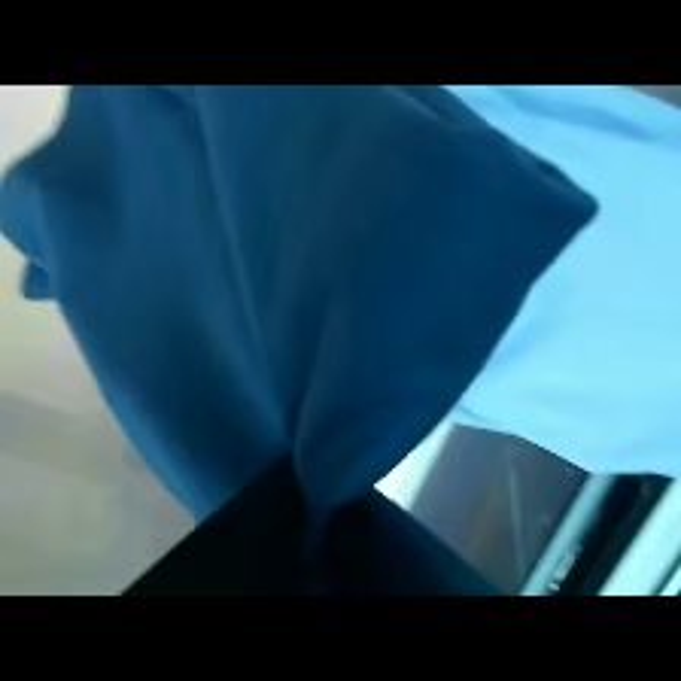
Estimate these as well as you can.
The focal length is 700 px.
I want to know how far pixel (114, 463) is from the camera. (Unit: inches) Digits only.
18.9

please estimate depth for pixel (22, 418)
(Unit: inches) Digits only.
18.7

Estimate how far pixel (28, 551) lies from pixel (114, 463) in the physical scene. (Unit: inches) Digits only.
4.1

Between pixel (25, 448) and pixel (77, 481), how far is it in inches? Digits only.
1.7

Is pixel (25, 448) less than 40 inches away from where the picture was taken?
yes

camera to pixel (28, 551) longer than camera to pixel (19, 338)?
yes

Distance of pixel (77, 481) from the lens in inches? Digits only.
19.2

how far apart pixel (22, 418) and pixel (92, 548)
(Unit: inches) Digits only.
4.2

